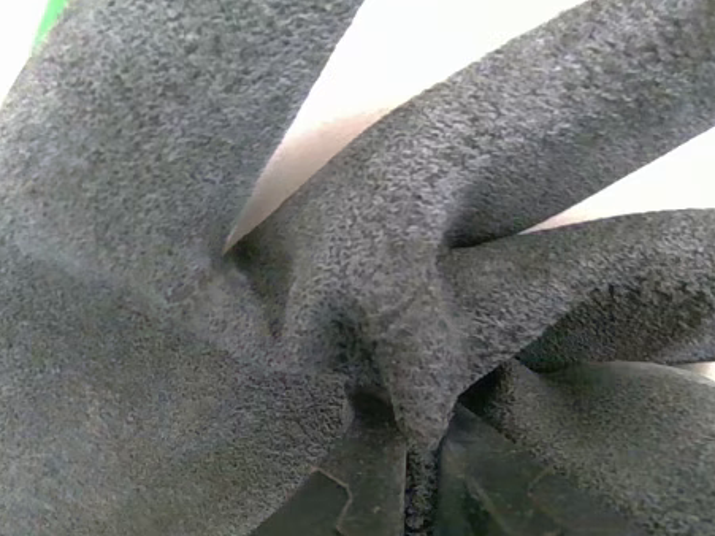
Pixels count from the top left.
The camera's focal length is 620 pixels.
Q: The spot at [336, 501] and the spot at [428, 484]: distance in mm? Digits only.
A: 27
Q: how far the spot at [479, 519] from the spot at [294, 535]
(in mm) Digits only.
A: 22
Q: Looking at this photo, would you say the spot at [411, 447] is nearer to the camera than the spot at [336, 501]?
A: no
Q: Say the depth of the spot at [294, 535]. (in mm) Digits only.
A: 56
Q: What's the depth to the spot at [479, 519] in mm? Digits only.
A: 66
Q: As seen in the photo, which lies farther from the camera: the spot at [333, 490] or the spot at [428, 484]?
A: spot at [428, 484]
